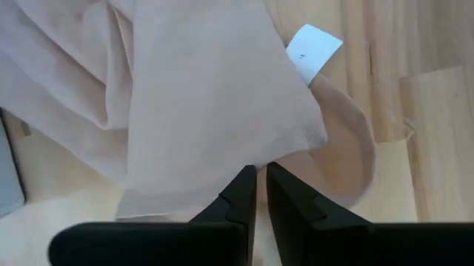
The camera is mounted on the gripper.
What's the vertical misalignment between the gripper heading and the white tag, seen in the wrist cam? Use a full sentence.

The up/down move of the end effector in its own frame that lines it up with the white tag is 5.4 centimetres up.

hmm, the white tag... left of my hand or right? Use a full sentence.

To grasp the white tag, the jaws have to slide right.

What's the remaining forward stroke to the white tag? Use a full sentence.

The remaining forward travel before the fingers are even with the white tag is 5.8 centimetres.

